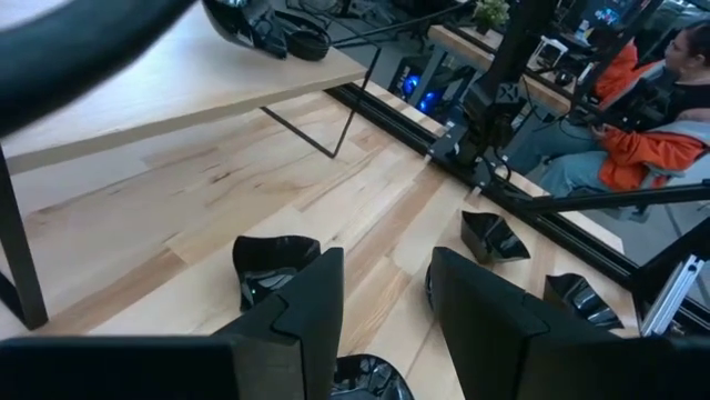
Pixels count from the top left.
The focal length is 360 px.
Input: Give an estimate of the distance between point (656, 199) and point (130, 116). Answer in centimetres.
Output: 67.0 cm
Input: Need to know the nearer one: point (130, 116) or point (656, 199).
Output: point (130, 116)
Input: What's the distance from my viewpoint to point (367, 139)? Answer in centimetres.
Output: 65.6 cm
